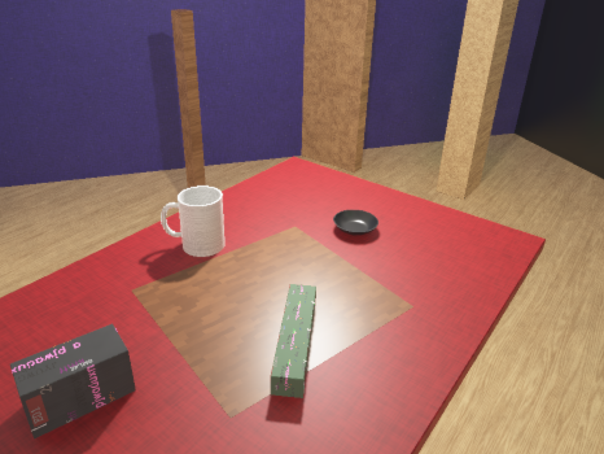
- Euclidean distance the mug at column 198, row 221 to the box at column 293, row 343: 13 inches
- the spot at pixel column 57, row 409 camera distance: 25 inches
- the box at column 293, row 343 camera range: 29 inches
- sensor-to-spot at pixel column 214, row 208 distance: 36 inches
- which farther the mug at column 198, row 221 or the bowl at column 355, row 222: the bowl
